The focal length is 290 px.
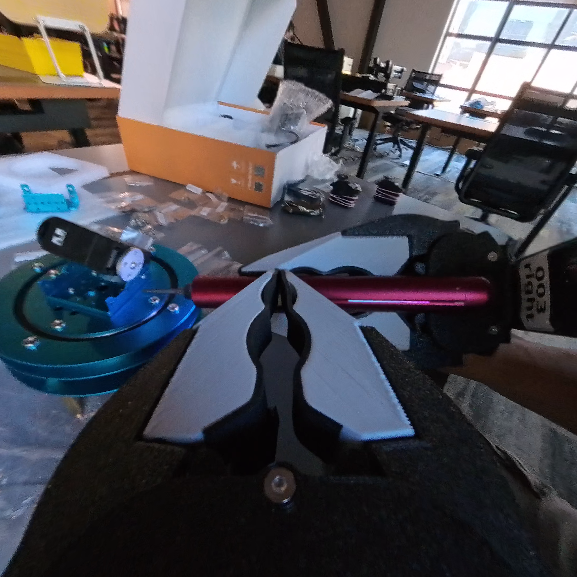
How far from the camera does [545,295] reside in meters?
0.141

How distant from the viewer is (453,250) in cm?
17.1

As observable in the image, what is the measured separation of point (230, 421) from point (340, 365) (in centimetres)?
3.3

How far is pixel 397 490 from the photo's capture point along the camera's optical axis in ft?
0.164

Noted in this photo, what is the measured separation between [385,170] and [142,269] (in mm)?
3989

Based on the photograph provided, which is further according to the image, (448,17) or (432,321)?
(448,17)

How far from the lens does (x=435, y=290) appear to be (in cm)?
14.5

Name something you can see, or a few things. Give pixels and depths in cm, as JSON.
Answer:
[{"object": "black chair", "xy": [533, 150], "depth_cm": 170.0}, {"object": "blue bracket", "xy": [127, 300], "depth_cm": 17.1}, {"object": "screwdriver", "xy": [386, 292], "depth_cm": 14.3}, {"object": "black servo", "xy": [83, 244], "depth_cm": 15.2}, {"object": "white horn", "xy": [131, 265], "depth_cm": 16.2}]

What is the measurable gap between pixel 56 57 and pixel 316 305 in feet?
5.129

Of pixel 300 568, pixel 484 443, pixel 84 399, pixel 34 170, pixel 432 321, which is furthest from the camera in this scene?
pixel 34 170

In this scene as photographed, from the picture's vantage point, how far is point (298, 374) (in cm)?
7.9

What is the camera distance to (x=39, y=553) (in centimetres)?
4.4

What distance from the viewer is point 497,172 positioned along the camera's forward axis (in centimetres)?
184.1

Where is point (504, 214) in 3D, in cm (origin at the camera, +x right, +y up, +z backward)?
(142.1, 48.0, -193.0)

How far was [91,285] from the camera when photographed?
0.590 feet

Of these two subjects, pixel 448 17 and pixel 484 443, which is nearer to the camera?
pixel 484 443

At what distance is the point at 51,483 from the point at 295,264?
0.443 ft

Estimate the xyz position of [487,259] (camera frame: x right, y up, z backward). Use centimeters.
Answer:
(11.8, 1.7, -17.2)
